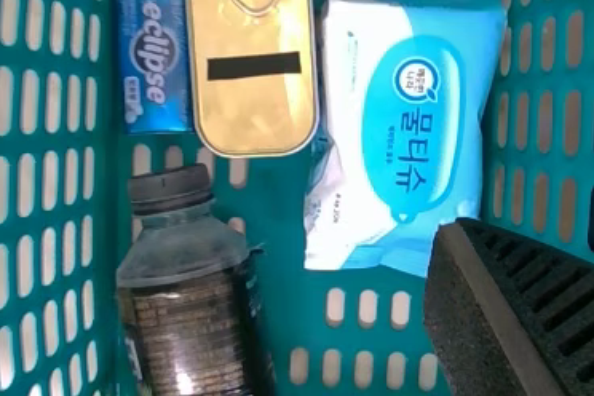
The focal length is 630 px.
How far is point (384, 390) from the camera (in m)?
0.350
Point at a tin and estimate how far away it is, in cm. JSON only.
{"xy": [253, 48], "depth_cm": 28.4}
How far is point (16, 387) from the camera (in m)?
0.257
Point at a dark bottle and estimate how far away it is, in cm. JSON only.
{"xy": [198, 352], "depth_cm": 28.2}
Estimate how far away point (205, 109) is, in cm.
28.8
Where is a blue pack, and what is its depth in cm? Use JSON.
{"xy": [152, 56], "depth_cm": 31.2}
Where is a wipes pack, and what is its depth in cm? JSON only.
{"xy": [406, 128], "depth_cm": 28.0}
